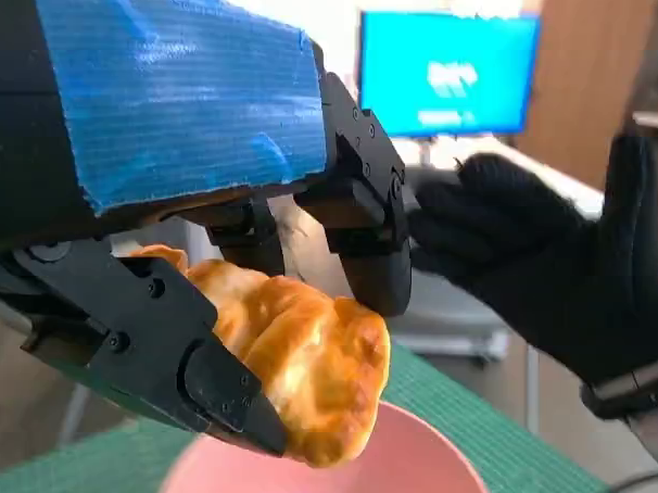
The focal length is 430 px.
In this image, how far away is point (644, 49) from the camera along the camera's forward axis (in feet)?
8.481

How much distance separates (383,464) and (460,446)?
0.381 feet

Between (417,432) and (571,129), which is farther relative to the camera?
(571,129)

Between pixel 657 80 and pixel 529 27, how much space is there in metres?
1.981

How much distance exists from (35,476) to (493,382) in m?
1.457

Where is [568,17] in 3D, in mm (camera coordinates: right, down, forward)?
(1555, -1485, 2742)

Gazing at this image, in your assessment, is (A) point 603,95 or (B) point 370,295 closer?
(B) point 370,295

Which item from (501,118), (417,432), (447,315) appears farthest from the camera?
(501,118)

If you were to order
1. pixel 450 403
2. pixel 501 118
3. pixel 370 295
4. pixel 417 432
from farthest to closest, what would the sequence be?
pixel 501 118 → pixel 450 403 → pixel 417 432 → pixel 370 295

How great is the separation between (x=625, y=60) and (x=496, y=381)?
234.3 centimetres

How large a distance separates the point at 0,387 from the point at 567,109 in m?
3.370

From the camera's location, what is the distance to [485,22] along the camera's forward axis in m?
1.214

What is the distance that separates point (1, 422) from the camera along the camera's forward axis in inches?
52.20

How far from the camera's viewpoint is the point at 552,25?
2.791 metres

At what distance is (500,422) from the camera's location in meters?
0.439

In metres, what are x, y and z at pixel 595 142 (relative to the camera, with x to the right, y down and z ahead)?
(1.768, -0.688, 2.809)

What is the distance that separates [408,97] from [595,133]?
86.63 inches

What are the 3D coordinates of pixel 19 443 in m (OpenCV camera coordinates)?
(-0.927, 0.590, 1.257)

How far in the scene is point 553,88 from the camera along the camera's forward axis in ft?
9.350

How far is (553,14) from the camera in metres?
2.781

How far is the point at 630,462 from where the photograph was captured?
4.011 feet

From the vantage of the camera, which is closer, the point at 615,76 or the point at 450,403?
the point at 450,403

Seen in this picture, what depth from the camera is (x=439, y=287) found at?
113.6 cm
